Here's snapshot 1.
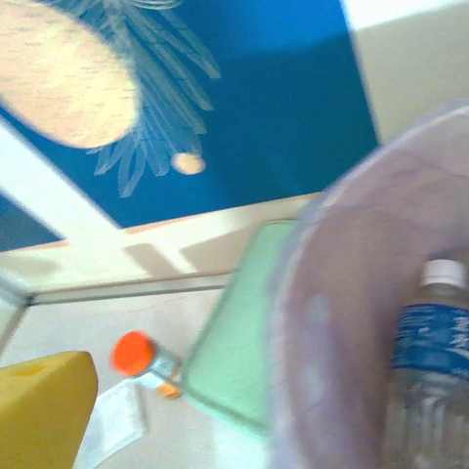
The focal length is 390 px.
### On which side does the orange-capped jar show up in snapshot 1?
Left

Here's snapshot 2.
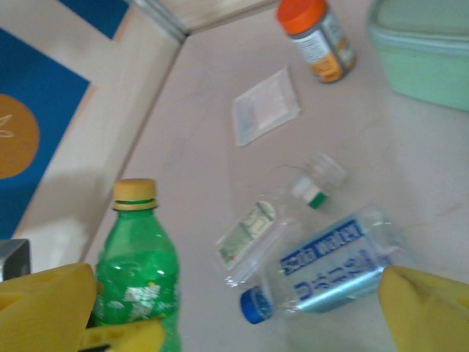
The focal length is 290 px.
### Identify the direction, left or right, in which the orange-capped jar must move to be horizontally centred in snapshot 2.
Left

